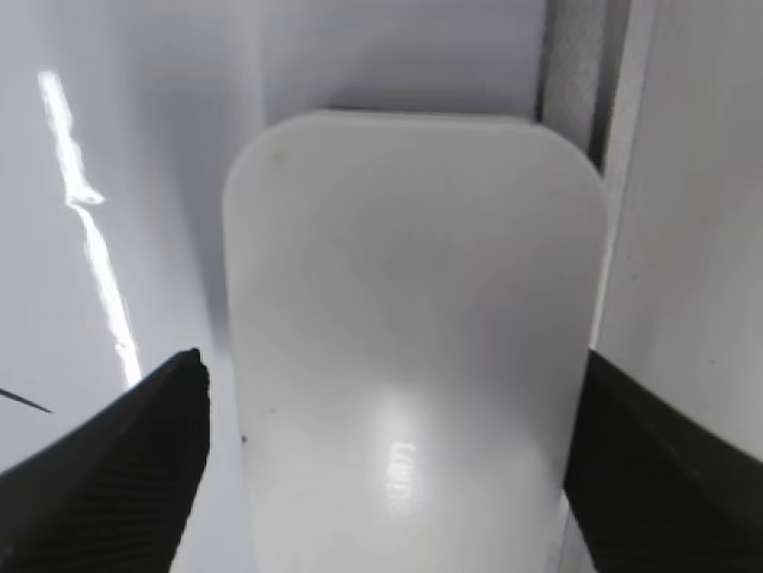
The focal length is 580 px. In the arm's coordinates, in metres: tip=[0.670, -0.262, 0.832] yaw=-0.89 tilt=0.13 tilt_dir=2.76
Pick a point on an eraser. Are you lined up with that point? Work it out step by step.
Eraser: pixel (411, 324)
Going straight down, the gripper lands at: (378, 387)
Error right in the picture ≈ 0.007 m
Error up in the picture ≈ 0.024 m
Picture right, in the arm's axes = (cos(yaw), sin(yaw)) = (cos(-0.89), sin(-0.89)) = (0.629, -0.777)
Picture up, in the arm's axes = (-sin(yaw), cos(yaw)) = (0.777, 0.629)
Move = error right * picture right + error up * picture up = 0.007 * (0.629, -0.777) + 0.024 * (0.777, 0.629) = (0.023, 0.010) m
New position = tip + move = (0.670, -0.262) + (0.023, 0.010) = (0.693, -0.252) m
Length of the move = sqrt(0.023^2 + 0.010^2) = 0.025 m
Lined up (within 0.02 m)? 0.025 >= 0.02, so no
